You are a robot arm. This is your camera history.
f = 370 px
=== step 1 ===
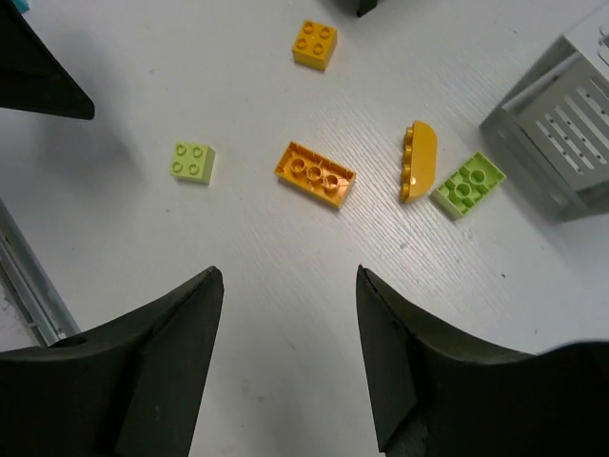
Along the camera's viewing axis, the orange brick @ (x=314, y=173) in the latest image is 32.7 centimeters out.
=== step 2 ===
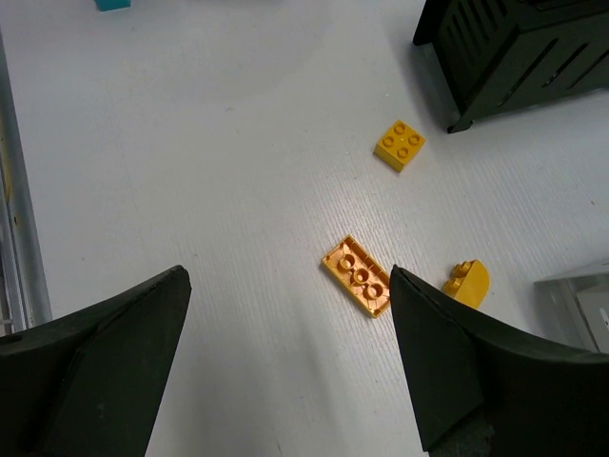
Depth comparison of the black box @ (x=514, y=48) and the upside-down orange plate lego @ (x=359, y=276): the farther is the upside-down orange plate lego.
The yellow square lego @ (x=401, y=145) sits 32.6 centimeters from the camera.
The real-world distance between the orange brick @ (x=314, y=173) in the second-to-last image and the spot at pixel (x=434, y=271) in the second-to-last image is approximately 13.3 centimeters.
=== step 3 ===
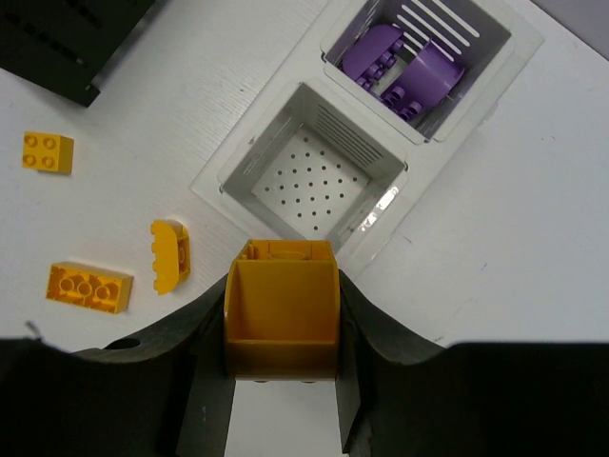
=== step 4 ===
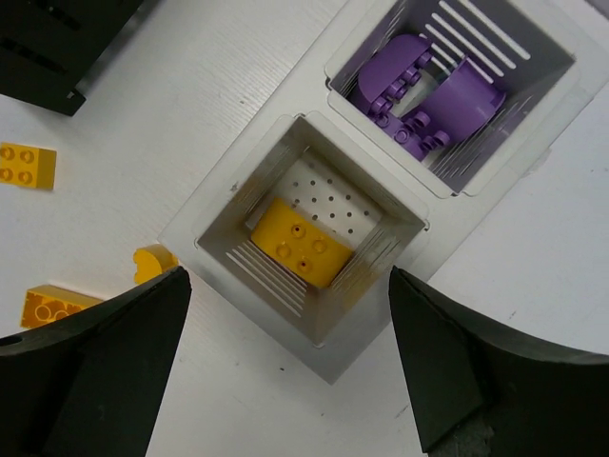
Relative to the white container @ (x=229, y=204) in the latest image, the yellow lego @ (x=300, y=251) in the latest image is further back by 6.4 centimeters.
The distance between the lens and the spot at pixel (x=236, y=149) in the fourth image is 16.5 centimeters.
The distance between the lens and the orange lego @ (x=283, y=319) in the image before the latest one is 11.0 centimeters.
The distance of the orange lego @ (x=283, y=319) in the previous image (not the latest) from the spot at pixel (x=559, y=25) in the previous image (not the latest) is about 38.0 centimeters.
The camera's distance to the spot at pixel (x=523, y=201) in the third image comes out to 33.7 centimeters.
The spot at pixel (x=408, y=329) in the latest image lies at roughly 12.2 centimeters from the camera.
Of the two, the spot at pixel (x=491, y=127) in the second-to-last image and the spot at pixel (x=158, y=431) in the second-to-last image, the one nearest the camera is the spot at pixel (x=158, y=431) in the second-to-last image.
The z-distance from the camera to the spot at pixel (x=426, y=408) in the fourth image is 10.5 centimeters.
